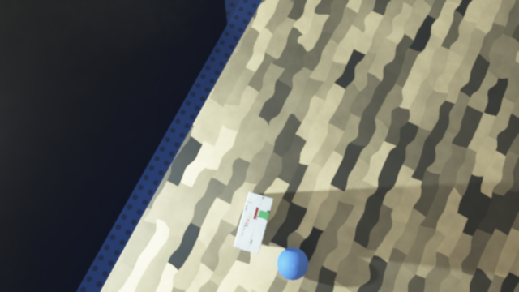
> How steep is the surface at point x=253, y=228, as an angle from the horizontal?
0°
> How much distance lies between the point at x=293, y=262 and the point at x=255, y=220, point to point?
12.8 cm
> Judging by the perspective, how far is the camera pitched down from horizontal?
81°
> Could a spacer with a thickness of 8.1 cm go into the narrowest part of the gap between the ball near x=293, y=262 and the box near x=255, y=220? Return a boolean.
false
